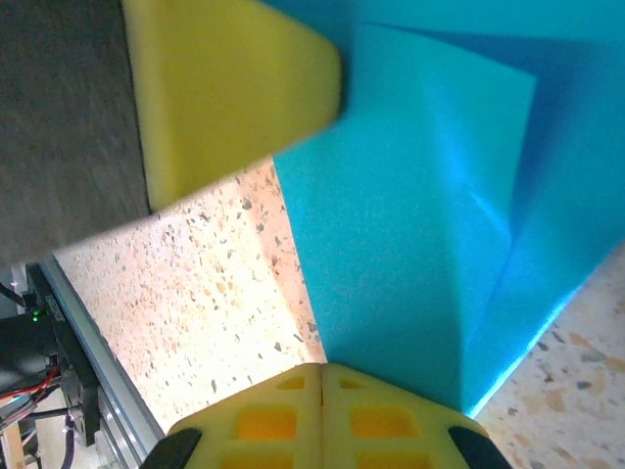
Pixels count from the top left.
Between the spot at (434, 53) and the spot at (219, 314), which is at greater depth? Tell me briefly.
Farther: the spot at (219, 314)
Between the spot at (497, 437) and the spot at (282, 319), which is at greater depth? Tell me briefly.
Farther: the spot at (282, 319)
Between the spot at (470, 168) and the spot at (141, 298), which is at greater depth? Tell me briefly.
Farther: the spot at (141, 298)
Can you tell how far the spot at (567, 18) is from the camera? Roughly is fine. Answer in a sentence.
I'd estimate 49 millimeters.
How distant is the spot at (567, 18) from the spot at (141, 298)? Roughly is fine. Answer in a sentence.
They're about 187 millimeters apart.
